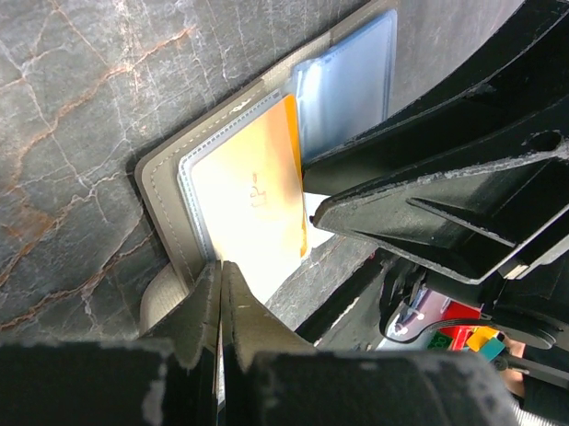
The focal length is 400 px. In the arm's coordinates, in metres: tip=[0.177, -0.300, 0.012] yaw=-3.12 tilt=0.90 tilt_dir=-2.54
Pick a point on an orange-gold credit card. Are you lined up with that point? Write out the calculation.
Orange-gold credit card: at (243, 174)
Where the gripper would land if it went straight down: (205, 263)
Offset right in the picture ≈ 0.012 m
Offset up in the picture ≈ 0.035 m
Picture right, in the arm's axes = (cos(yaw), sin(yaw)) = (cos(-3.12), sin(-3.12)) = (-1.000, -0.022)
Picture up, in the arm's axes = (-sin(yaw), cos(yaw)) = (0.022, -1.000)
Move = offset right · picture right + offset up · picture up = 0.012 · (-1.000, -0.022) + 0.035 · (0.022, -1.000) = (-0.011, -0.035) m
Target = tip + move = (0.177, -0.300) + (-0.011, -0.035) = (0.166, -0.335) m
Length of the move = √((-0.011)² + (-0.035)²) = 0.037 m
Lined up (within 0.02 m)? 0.037 ≥ 0.02, so no
